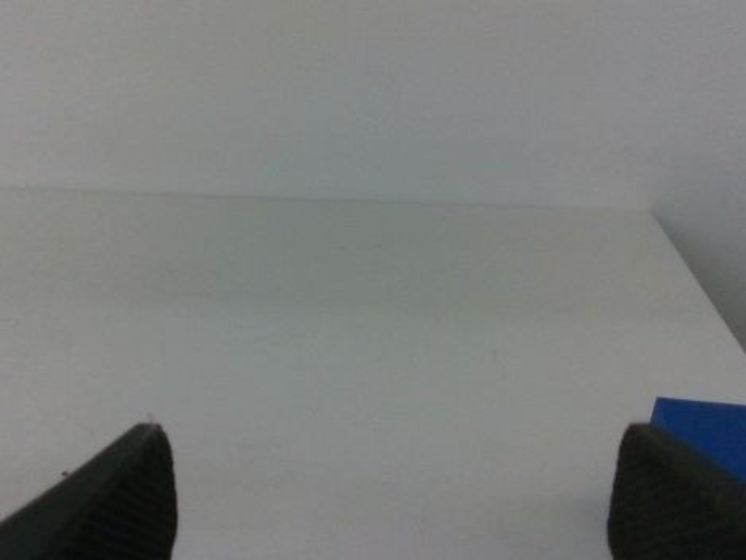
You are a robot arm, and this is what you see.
L/R of the blue cube at pixel (734,454) w.r.t. gripper	right
the blue cube at pixel (734,454) forward separation from the gripper tips along the approach axis	6 inches
